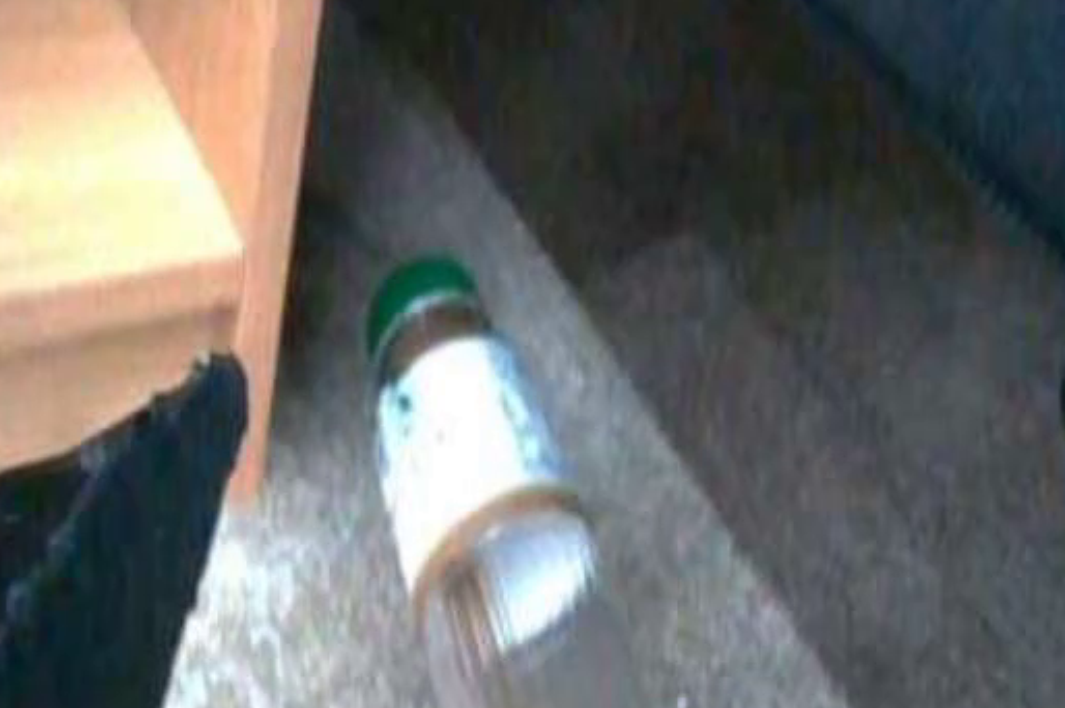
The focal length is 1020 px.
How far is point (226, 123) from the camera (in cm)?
27.7
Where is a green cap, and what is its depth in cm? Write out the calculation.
Pixel: (423, 278)
Edge pixels: (367, 323), (463, 266)
Size in pixels = √((463 - 367)² + (323 - 266)²) = 112 px
True size ≈ 3.3 cm
Depth = focal length × true size / size in pixels = 1020 × 3.3 / 112 = 30.1 cm
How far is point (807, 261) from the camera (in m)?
0.481
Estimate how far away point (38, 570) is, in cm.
8.2
